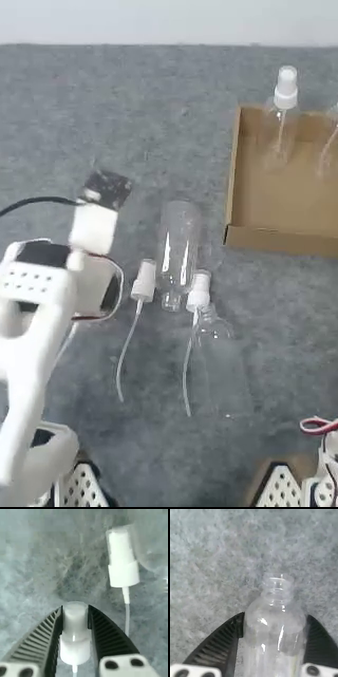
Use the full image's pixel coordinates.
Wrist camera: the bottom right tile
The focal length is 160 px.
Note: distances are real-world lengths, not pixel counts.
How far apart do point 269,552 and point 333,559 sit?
0.045m

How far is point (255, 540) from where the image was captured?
10.6cm

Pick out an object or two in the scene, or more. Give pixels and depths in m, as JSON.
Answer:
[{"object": "uncapped bottle", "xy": [274, 631], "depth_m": 0.120}]

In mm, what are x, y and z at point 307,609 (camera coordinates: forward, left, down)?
(122, -42, 13)

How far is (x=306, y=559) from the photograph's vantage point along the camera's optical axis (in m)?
0.109

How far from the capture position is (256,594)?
0.392 feet

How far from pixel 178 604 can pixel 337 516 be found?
0.426ft

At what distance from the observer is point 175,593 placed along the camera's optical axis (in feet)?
0.410

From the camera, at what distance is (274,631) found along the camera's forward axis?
12.0cm

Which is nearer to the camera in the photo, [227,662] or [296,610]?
[227,662]

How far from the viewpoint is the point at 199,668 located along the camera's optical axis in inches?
2.95

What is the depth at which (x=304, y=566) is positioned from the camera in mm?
111

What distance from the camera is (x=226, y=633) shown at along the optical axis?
0.108 meters

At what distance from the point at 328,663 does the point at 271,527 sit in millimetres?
86

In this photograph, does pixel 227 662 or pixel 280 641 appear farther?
pixel 280 641

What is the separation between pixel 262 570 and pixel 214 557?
0.112 ft

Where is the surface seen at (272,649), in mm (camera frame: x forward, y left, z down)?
(127, -15, 46)
